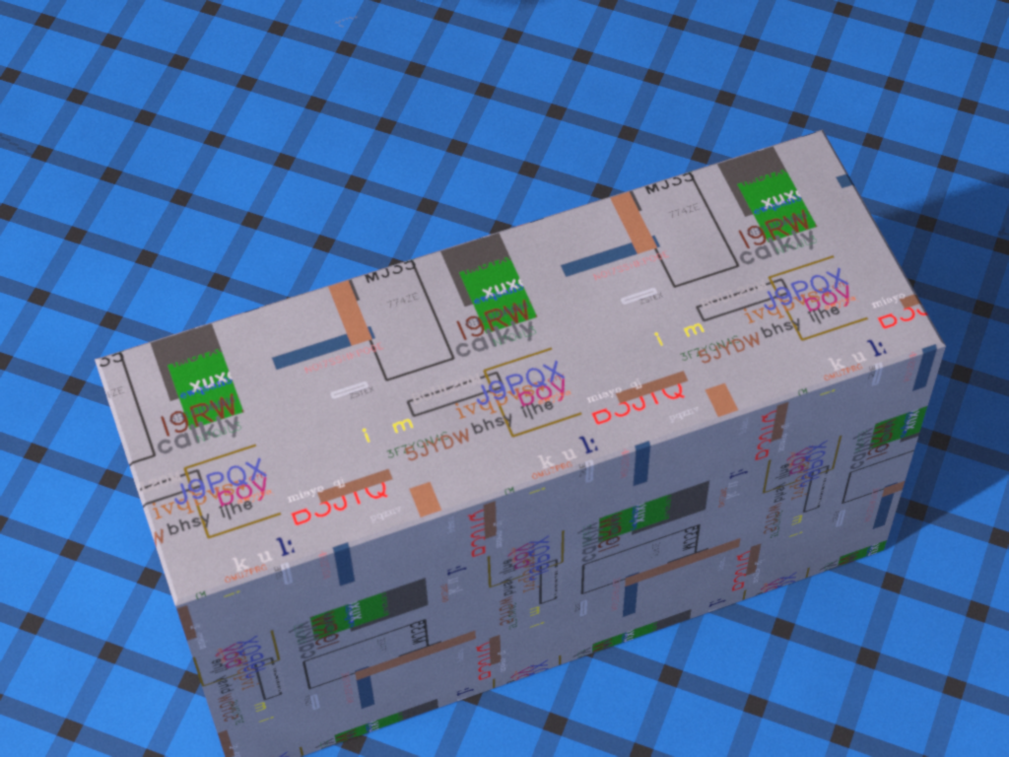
In camera coordinates, the box seen at (x=526, y=445) has a depth of 0.434 m.
As the crow flies, point (x=929, y=320) to the box seen at (x=526, y=445) is 0.088 m.
Point (x=213, y=108) appears at a camera distance of 0.598 m.
Looking through the camera, point (x=322, y=688) is about 0.473 m away.
Of point (x=929, y=320) and point (x=429, y=85), the camera is farther from point (x=429, y=85).
